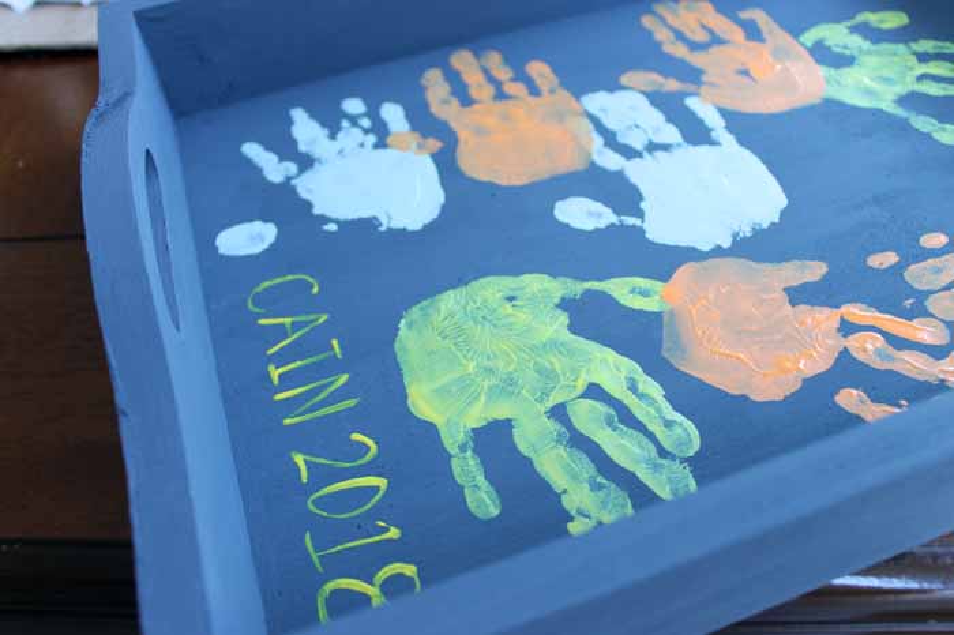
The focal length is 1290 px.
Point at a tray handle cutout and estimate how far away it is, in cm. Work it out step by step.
Position in the image: (161, 237)
Endpoints: (147, 149), (176, 331)
Size in pixels = sqrt((176 - 147)**2 + (331 - 149)**2) = 184 px
Actual size ~ 8.0 cm
Depth = focal length * actual size / size in pixels = 1290 * 8.0 / 184 = 56.1 cm
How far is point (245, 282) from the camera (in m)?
0.601
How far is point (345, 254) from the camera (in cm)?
61.2
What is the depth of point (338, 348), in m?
0.573
